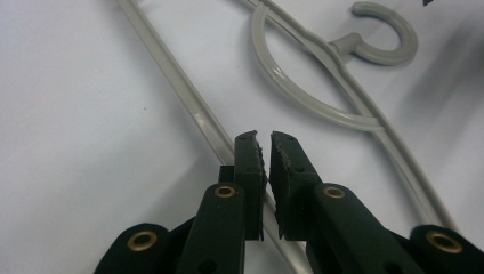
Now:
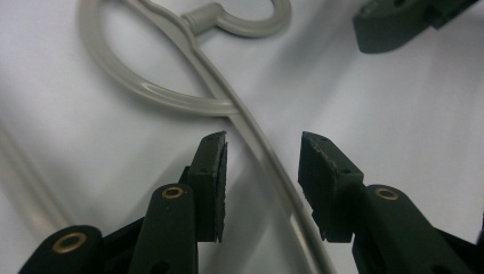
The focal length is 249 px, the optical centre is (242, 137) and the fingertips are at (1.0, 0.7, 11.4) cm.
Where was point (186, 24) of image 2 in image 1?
[335, 50]
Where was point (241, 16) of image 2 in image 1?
[375, 46]
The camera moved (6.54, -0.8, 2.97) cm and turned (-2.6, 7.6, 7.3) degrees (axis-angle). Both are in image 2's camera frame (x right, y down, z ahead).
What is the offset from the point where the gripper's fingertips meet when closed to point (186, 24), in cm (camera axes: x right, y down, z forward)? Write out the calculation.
Match in image 1: (335, 50)
Lens distortion: small
Without the rotation = (335, 50) rotated by (2.6, -7.6, -7.3) degrees = (288, 32)
Disparity in x = 288 - 186 = 102 px
Pixels from centre = 288 - 242 = 46 px
Depth = (focal length × move right - pixels from centre × move ahead) / disparity = (249 × 6.54 - 46 × 2.97) / 102 = (1628.46 - 136.62) / 102 = 1491.84 / 102 = 14.6 cm
Right of the camera = (x - centre x) × depth / focal length = (186 - 242) × 14.6 / 249 = -3.3 cm
Down from the camera = (y - centre y) × depth / focal length = (24 - 137) × 14.6 / 249 = -6.6 cm
Offset = (right, down, depth) - fingertips = (-3.3, -6.6, 14.6) - (1.0, 0.7, 11.4) = (-4.3, -7.3, 3.2) cm
Between the fingers? no
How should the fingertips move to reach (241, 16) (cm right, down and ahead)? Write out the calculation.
Match in image 1: (375, 46)
Lens distortion: small
Without the rotation = (375, 46) rotated by (2.6, -7.6, -7.3) degrees = (325, 25)
Disparity in x = 325 - 241 = 84 px
Pixels from centre = 325 - 242 = 83 px
Depth = (focal length × move right - pixels from centre × move ahead) / disparity = (249 × 6.54 - 83 × 2.97) / 84 = (1628.46 - 246.51) / 84 = 1381.95 / 84 = 16.5 cm
Right of the camera = (x - centre x) × depth / focal length = (241 - 242) × 16.5 / 249 = -0.1 cm
Down from the camera = (y - centre y) × depth / focal length = (16 - 137) × 16.5 / 249 = -8.0 cm
Offset = (right, down, depth) - fingertips = (-0.1, -8.0, 16.5) - (1.0, 0.7, 11.4) = (-1.1, -8.7, 5.1) cm
Between the fingers? no
